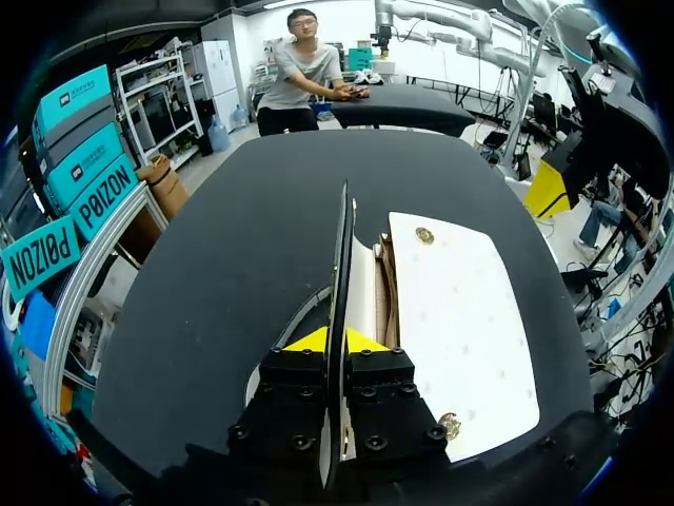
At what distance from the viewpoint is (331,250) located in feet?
0.914

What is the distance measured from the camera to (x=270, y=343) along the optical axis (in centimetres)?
20.2

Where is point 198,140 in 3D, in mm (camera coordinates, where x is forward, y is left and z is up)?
(2895, 2325, 1858)

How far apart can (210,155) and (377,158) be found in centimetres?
359.2

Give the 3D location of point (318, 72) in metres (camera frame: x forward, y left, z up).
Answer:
(1.115, 0.118, 1.172)

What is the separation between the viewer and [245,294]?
0.243 m

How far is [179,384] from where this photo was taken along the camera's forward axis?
166mm

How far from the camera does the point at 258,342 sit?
0.667 feet

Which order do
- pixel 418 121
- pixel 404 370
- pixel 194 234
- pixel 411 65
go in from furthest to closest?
pixel 411 65 > pixel 418 121 > pixel 194 234 > pixel 404 370

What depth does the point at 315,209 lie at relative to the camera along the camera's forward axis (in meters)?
0.338

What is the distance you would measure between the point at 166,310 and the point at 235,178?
32.2 centimetres

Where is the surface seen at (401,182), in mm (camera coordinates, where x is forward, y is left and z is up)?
(374, -116, 122)

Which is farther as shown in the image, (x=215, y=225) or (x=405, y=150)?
(x=405, y=150)

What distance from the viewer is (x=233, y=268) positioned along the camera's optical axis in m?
0.271

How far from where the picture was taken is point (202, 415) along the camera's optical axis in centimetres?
14.6

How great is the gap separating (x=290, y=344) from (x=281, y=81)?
156.6cm

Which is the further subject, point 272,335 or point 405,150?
point 405,150

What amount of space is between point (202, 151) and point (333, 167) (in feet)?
12.237

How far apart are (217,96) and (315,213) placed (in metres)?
4.346

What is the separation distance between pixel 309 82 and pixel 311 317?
1.329 meters

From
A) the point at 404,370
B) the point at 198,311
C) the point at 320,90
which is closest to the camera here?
the point at 404,370

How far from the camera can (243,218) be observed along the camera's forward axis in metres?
0.339

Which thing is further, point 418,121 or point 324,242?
point 418,121
